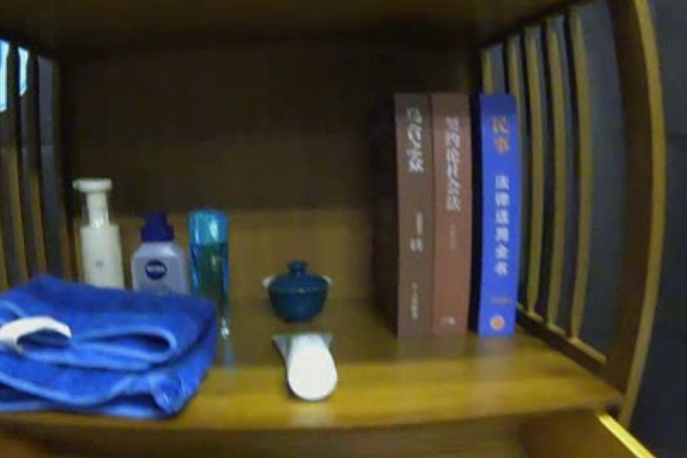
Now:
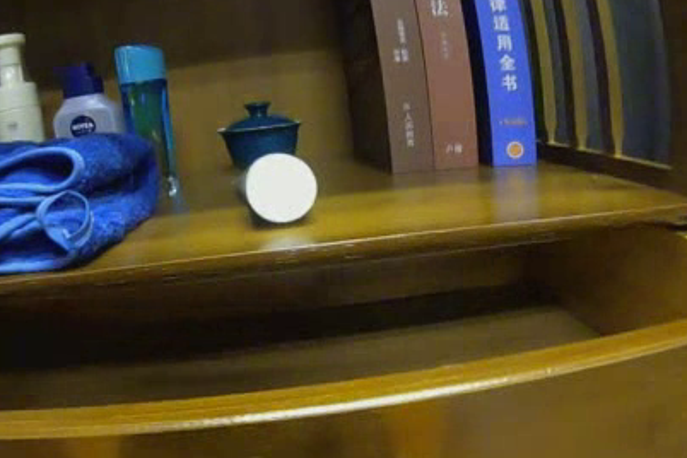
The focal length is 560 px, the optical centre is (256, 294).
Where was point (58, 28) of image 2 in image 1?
[134, 152]
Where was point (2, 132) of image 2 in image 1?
[90, 268]
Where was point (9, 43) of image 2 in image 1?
[99, 189]
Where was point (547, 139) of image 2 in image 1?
[526, 309]
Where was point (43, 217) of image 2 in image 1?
[149, 383]
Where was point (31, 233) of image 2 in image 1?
[140, 393]
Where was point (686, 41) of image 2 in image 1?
[635, 266]
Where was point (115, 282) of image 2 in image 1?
[190, 430]
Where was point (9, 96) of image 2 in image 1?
[97, 237]
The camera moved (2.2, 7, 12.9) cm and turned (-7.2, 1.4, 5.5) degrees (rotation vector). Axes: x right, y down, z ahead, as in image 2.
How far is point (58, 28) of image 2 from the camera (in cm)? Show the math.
Match in image 1: (134, 152)
Lens distortion: too large to triangulate
Depth by eye ~ 50.1 cm
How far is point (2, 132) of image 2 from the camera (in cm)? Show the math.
Match in image 1: (90, 268)
Lens distortion: too large to triangulate
Depth by eye ~ 42.1 cm
